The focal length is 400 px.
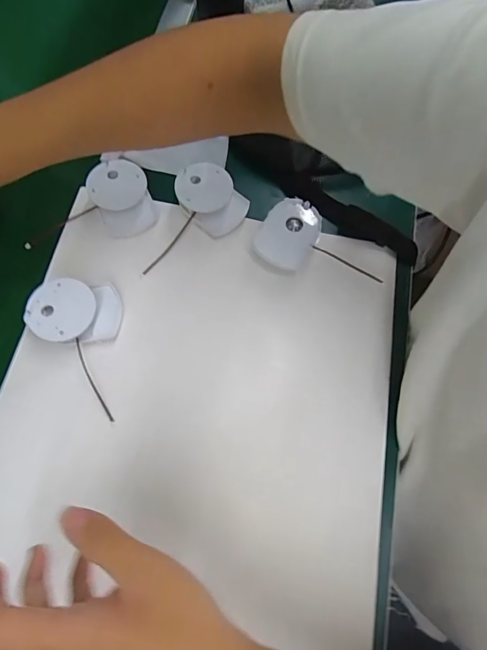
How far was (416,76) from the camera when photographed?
22.7 centimetres

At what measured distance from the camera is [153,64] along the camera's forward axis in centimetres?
28.9

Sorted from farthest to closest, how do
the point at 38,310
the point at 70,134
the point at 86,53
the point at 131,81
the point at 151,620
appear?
1. the point at 86,53
2. the point at 38,310
3. the point at 70,134
4. the point at 131,81
5. the point at 151,620

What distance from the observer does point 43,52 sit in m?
0.903

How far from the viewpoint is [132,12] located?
79.4cm

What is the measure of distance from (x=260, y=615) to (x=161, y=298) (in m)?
0.303

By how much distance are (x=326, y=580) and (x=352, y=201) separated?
405 mm

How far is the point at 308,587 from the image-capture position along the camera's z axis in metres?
0.356

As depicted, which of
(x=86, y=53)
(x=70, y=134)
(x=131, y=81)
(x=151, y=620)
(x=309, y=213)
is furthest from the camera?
(x=86, y=53)

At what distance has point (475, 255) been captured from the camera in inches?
10.00

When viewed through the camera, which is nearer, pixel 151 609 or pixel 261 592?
pixel 151 609

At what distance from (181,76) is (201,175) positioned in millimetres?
160

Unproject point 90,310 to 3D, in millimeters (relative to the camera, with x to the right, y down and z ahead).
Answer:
(-148, -15, 397)

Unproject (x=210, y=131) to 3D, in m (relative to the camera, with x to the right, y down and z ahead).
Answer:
(-0.027, -0.163, 0.334)

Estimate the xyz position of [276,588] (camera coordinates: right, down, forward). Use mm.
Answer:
(29, 226, 357)

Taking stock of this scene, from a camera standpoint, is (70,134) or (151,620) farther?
(70,134)

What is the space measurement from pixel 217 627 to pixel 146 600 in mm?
49

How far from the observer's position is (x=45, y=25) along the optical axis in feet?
2.873

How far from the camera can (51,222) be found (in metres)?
0.465

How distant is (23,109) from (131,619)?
35.9 cm

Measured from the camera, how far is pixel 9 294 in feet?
1.569

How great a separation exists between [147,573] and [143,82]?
1.078 feet

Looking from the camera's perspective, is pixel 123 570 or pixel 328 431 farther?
pixel 328 431
